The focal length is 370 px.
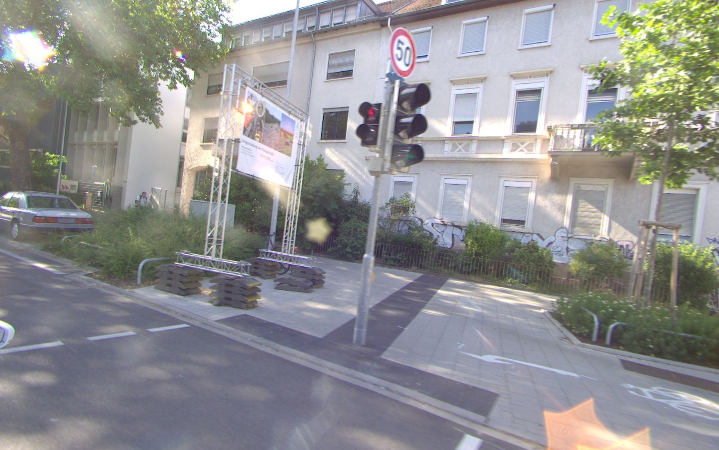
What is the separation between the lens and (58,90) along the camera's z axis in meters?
16.5

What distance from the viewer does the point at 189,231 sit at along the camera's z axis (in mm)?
9991

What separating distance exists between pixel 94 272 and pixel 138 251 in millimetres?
1365

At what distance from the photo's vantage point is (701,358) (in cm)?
597

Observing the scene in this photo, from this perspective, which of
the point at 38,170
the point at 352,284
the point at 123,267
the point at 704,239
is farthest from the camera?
the point at 38,170

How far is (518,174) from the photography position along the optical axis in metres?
15.1

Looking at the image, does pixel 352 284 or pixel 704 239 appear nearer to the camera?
pixel 352 284

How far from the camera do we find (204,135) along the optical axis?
2587 centimetres

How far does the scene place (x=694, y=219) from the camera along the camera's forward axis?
40.7 ft

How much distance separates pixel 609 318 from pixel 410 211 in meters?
11.2

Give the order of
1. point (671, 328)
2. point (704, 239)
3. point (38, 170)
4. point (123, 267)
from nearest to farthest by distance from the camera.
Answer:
point (671, 328) < point (123, 267) < point (704, 239) < point (38, 170)

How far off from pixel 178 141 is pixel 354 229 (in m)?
26.6

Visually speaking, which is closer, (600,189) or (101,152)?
(600,189)

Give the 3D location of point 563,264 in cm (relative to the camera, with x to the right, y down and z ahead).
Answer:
(771, 109, 1410)

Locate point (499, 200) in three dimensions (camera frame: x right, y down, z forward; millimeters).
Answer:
(5768, -1402, 15428)

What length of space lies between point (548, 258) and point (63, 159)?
36991 mm

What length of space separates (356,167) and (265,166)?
1181 centimetres

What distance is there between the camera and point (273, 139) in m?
7.66

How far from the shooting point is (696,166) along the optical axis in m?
6.72

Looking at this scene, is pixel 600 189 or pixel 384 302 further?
pixel 600 189

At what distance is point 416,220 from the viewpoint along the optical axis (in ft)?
56.5

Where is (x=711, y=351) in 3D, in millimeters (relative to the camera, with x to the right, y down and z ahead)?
(5740, 1832, 6053)

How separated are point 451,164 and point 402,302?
32.6ft
